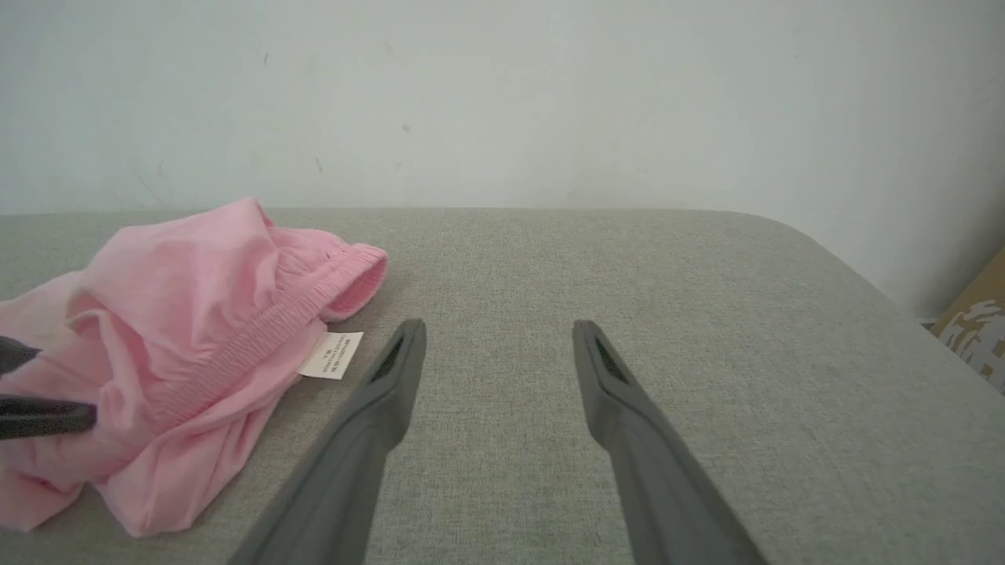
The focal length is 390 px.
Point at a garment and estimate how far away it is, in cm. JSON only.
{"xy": [176, 330], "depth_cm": 15.0}
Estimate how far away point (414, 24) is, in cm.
42.0
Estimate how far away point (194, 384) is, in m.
0.15
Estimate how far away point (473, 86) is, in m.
0.46
